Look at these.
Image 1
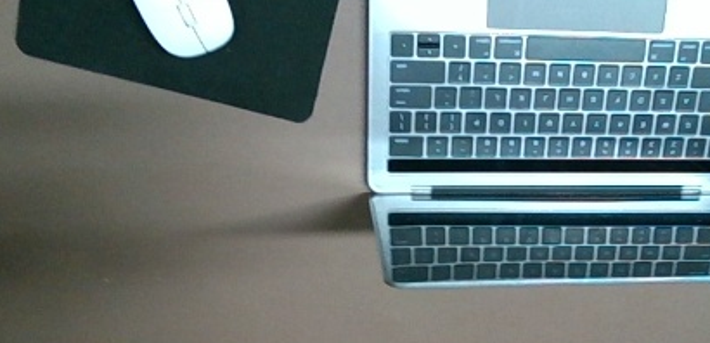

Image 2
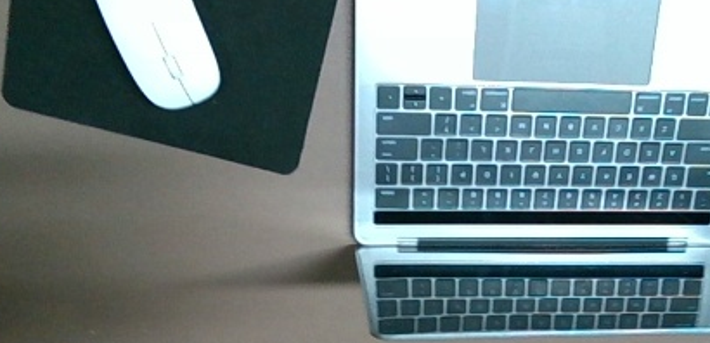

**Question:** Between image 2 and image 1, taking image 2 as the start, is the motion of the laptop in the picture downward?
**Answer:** no

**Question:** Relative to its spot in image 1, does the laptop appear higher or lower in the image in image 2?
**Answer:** lower

